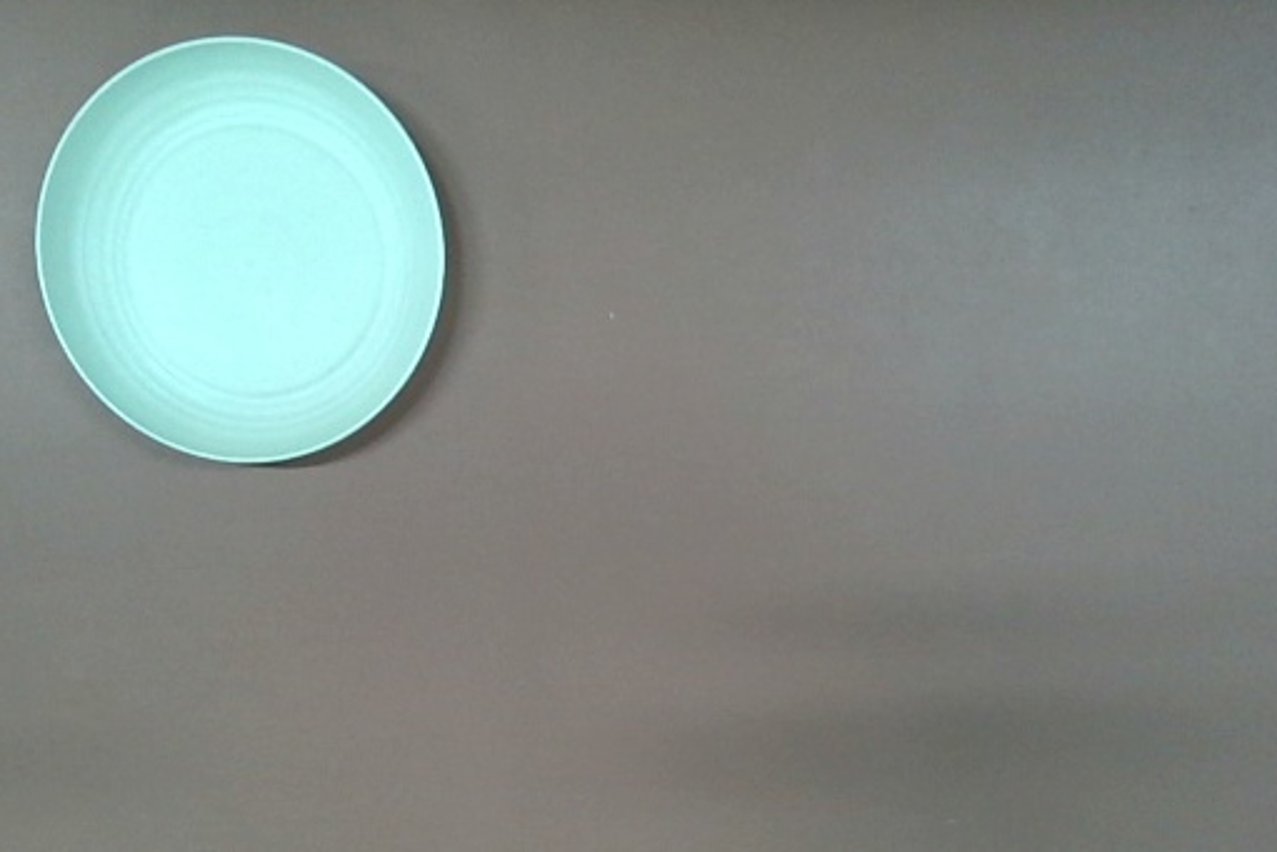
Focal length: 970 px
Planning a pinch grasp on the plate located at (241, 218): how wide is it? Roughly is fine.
23 cm

